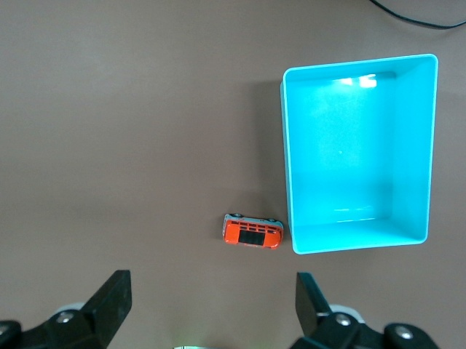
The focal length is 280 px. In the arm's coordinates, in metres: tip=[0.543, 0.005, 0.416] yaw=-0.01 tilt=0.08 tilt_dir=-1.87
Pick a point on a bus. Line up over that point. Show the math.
Bus: pixel (253, 233)
Spot straight below the gripper: (232, 164)
Offset right in the image ≈ 0.040 m
Offset up in the image ≈ -0.128 m
Image right, in the arm's axes = (cos(yaw), sin(yaw)) = (cos(-0.01), sin(-0.01)) = (1.000, -0.010)
Image up, in the arm's axes = (-sin(yaw), cos(yaw)) = (0.010, 1.000)
Move = offset right × image right + offset up × image up = 0.040 × (1.000, -0.010) + (-0.128) × (0.010, 1.000) = (0.039, -0.128) m
Target = tip + move = (0.543, 0.005) + (0.039, -0.128) = (0.582, -0.123) m
Distance to move = √(0.039² + (-0.128)²) = 0.134 m
Lined up before the move (within 0.02 m)? 0.134 ≥ 0.02, so no
